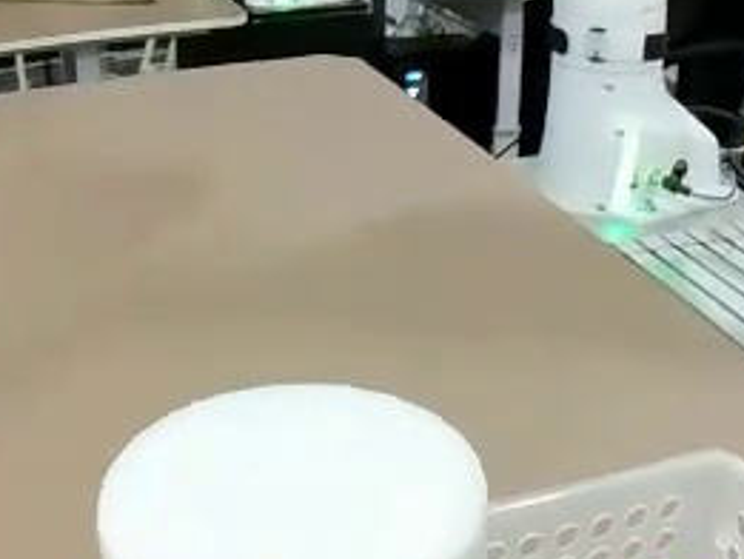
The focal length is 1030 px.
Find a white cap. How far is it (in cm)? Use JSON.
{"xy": [289, 531], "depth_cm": 12.1}
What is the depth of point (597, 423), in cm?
45.8
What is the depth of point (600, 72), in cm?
93.5
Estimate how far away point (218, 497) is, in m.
0.128
